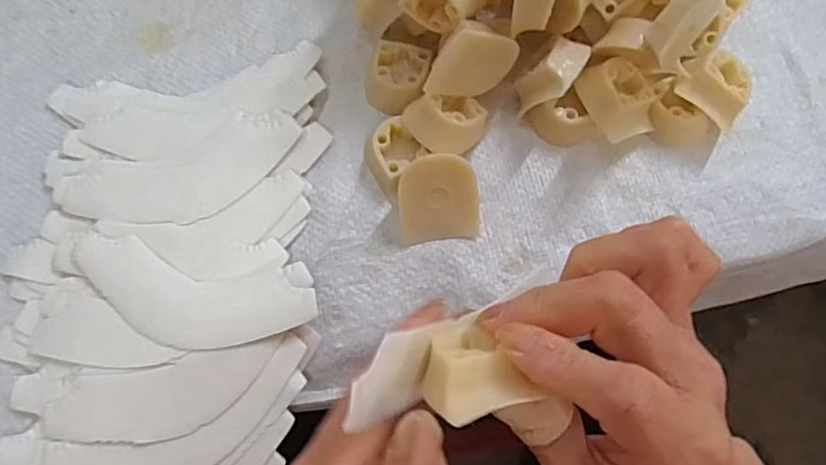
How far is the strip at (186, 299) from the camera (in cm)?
26.6
